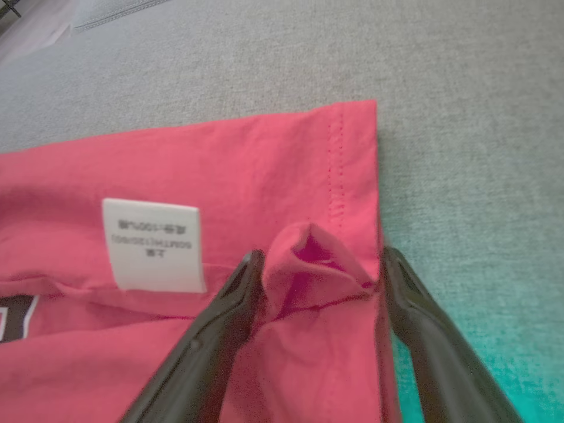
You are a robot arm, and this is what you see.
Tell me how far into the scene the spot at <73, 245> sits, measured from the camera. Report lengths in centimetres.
12.0 cm.

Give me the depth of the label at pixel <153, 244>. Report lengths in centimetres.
8.8 cm.

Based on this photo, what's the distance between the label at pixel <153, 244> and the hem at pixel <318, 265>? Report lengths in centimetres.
4.9 cm.

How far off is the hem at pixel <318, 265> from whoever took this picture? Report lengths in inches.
3.4 in.

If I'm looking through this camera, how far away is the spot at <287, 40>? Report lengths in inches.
6.8 in.

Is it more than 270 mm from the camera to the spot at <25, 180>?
No.

